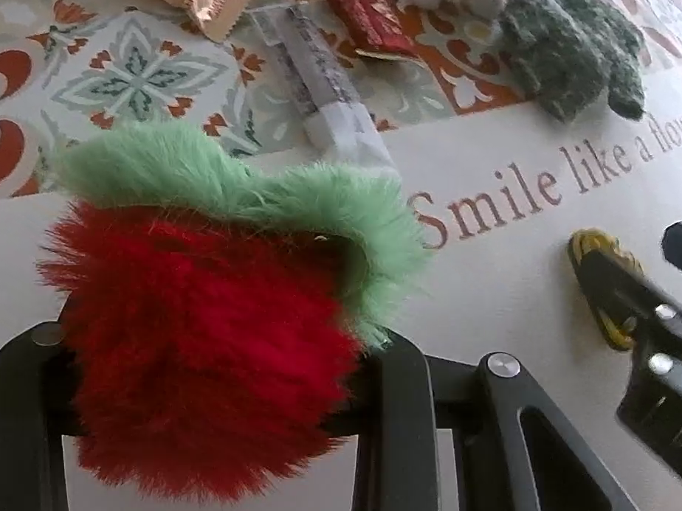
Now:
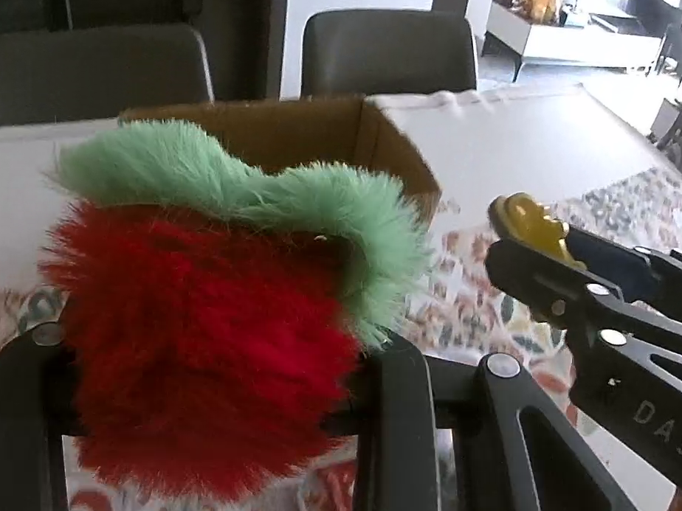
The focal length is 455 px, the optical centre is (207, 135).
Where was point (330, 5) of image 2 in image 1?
out of view
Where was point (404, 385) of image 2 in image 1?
on the gripper
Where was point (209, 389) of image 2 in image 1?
on the gripper
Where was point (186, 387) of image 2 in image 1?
on the gripper
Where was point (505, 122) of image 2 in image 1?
out of view
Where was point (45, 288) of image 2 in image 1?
out of view
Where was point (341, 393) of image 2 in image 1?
on the gripper
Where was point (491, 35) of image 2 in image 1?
out of view
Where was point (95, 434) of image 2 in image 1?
on the gripper
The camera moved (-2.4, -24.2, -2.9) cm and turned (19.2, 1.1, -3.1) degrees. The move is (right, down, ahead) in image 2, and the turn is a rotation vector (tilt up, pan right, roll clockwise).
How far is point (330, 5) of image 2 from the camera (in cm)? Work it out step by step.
Same point in image 1: out of view, so can't triangulate
Depth ≈ 149.5 cm
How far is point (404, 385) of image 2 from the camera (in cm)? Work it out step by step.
Same point in image 1: it moves with the camera, so can't triangulate
Depth ≈ 6.4 cm
